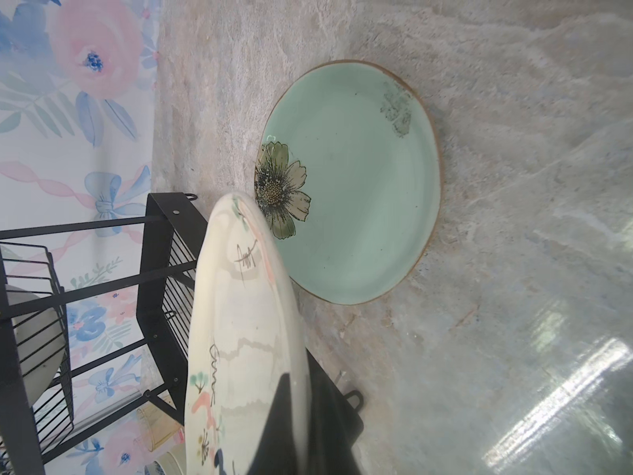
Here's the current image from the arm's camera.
- Let me know the depth of the point at (11, 114). Roughly is fine.
- 0.38 m
- Let me know the depth of the point at (126, 203). Roughly is fine.
- 0.57 m
- Let me know the depth of the point at (112, 380). Roughly is fine.
- 0.79 m
- Let me know the depth of the point at (488, 380). Roughly is fine.
- 0.21 m
- Let me know the depth of the point at (1, 133). Roughly is fine.
- 0.38 m
- Let me know the depth of the point at (351, 107). Roughly is fine.
- 0.23 m
- For this image, determine the depth of the point at (528, 222). Roughly is fine.
- 0.18 m
